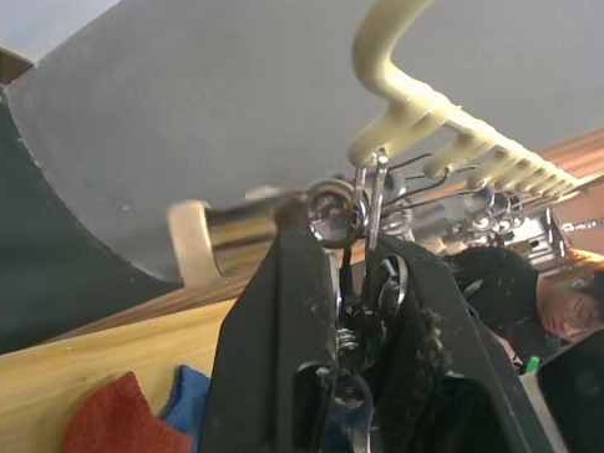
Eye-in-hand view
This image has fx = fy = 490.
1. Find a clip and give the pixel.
(355, 294)
